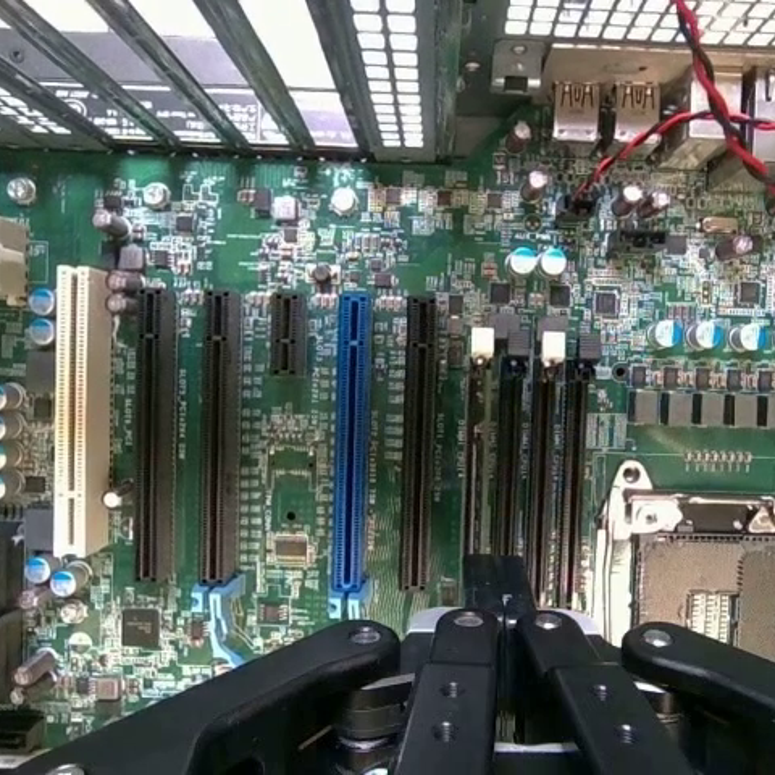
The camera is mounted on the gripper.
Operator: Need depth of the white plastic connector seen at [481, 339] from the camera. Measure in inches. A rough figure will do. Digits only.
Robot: 7
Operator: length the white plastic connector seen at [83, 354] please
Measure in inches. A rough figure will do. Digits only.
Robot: 3
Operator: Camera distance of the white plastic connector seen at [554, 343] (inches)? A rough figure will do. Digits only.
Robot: 7
